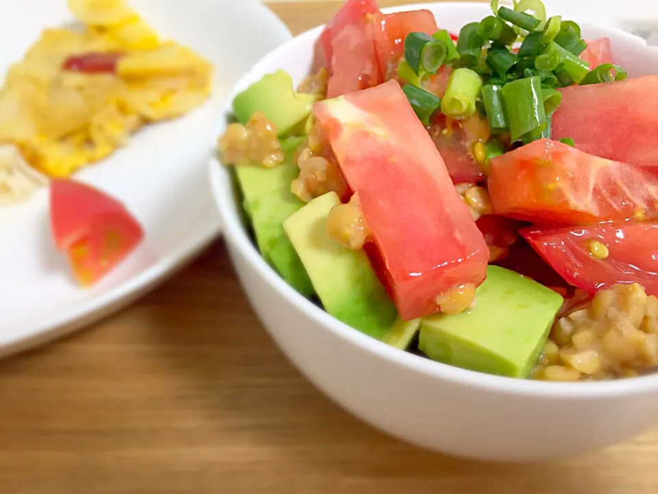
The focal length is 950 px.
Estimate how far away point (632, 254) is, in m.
0.193
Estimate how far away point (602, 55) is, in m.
0.232
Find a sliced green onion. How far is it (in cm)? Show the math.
Pixel: (524, 106)
Endpoints: (523, 135), (525, 77)
Size in pixels = √((525 − 523)² + (135 − 77)²) = 58 px
Real size ≈ 1.2 cm
Depth = focal length × real size ÷ size in pixels = 950 × 1.2 ÷ 58 = 19.7 cm
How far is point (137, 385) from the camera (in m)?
0.239
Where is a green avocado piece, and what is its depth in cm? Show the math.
Pixel: (339, 272)
Endpoints: (299, 210), (383, 336)
Size in pixels = √((383 − 299)² + (336 − 210)²) = 151 px
Real size ≈ 3.0 cm
Depth = focal length × real size ÷ size in pixels = 950 × 3.0 ÷ 151 = 18.9 cm
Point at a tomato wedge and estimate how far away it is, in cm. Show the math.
Pixel: (404, 195)
Endpoints: (354, 92), (449, 290)
Size in pixels = √((449 − 354)² + (290 − 92)²) = 220 px
Real size ≈ 4.4 cm
Depth = focal length × real size ÷ size in pixels = 950 × 4.4 ÷ 220 = 19.0 cm
